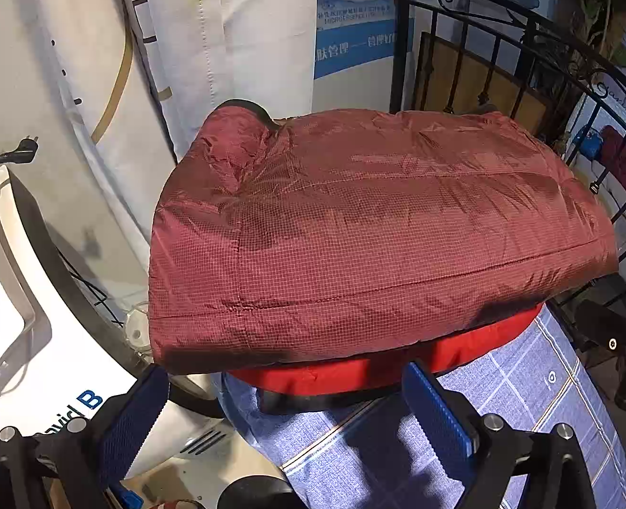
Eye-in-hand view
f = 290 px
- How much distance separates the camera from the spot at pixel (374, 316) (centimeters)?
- Roughly 16.6cm.
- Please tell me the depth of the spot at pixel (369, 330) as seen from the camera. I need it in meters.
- Roughly 0.168m.
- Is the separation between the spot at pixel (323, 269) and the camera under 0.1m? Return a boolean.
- False
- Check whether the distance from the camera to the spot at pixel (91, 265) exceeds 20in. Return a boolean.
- True
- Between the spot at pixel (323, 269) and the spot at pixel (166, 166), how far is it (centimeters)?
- Roughly 37.0cm.
